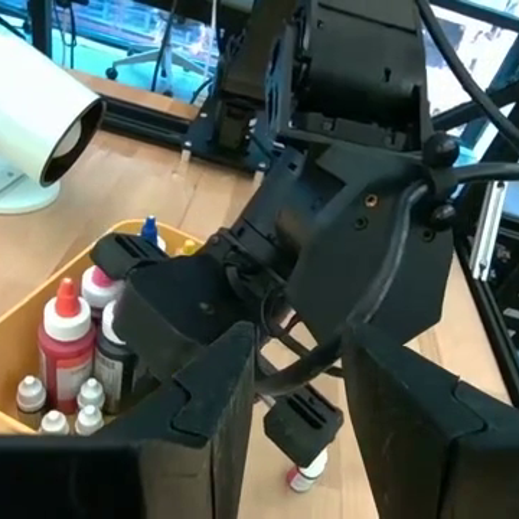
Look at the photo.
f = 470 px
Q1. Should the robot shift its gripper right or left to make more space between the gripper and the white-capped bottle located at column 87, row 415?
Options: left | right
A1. right

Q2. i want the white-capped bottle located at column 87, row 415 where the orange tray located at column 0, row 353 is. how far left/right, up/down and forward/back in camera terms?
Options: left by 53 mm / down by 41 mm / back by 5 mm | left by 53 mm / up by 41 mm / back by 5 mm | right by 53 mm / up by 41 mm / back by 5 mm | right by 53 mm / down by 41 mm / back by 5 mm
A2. left by 53 mm / up by 41 mm / back by 5 mm

